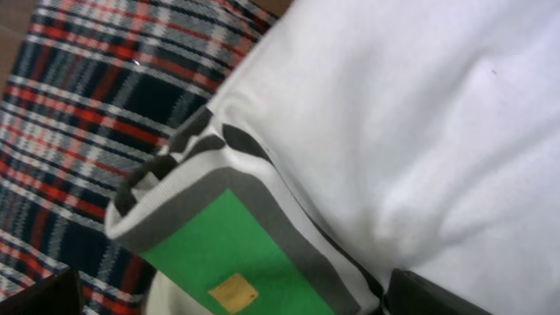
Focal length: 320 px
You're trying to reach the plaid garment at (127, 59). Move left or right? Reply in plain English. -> From what I can see, left.
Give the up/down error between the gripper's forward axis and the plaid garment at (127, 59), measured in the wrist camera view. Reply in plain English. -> Roughly 55 mm up.
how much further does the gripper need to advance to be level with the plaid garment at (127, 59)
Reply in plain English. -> The plaid garment at (127, 59) is 88 mm ahead.
